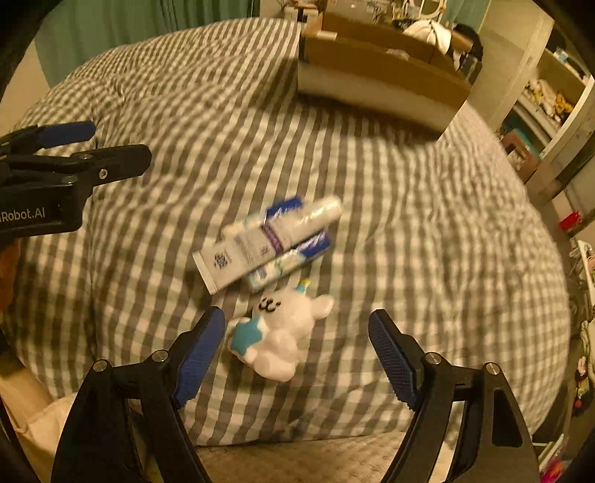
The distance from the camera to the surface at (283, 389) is 14 cm.
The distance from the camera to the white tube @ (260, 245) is 15 cm.
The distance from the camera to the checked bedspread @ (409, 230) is 19 cm.
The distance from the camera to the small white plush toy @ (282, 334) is 13 cm.
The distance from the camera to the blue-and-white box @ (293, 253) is 16 cm.
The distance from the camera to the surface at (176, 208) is 16 cm.
